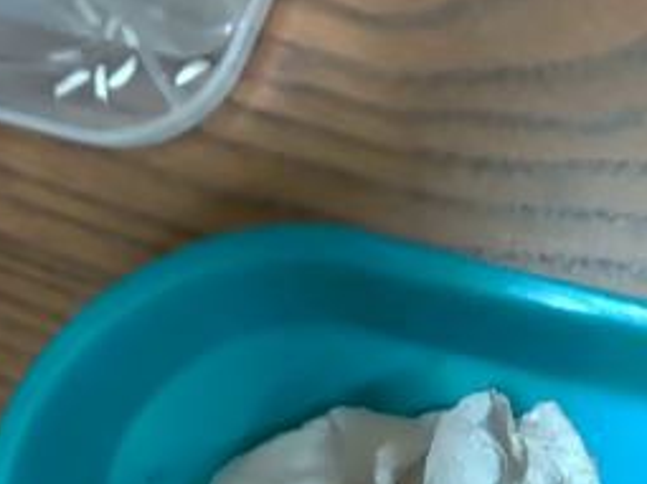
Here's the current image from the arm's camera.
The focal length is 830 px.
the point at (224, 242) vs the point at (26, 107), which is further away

the point at (26, 107)

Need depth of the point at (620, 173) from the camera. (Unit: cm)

13.9 cm

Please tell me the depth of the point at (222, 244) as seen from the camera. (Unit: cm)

12.7 cm

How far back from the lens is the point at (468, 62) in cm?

14.4 cm

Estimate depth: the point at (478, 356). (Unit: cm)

13.4 cm

